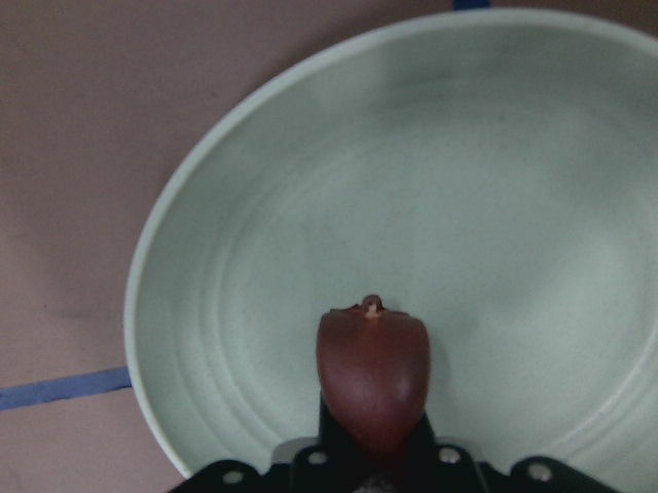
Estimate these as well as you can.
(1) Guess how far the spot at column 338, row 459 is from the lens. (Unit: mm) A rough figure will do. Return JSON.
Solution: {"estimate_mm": 116}
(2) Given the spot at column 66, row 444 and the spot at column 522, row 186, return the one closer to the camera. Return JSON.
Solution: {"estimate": "spot at column 522, row 186"}
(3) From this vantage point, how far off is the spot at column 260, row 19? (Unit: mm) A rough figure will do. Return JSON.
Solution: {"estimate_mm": 125}
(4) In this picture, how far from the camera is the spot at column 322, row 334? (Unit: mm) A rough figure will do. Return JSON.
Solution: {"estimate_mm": 142}
